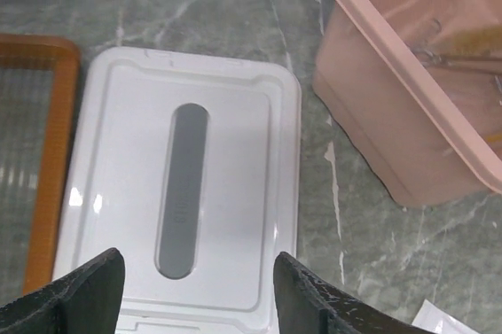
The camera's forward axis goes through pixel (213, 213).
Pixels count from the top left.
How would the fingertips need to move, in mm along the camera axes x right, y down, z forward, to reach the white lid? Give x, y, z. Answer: (-17, -99, 222)
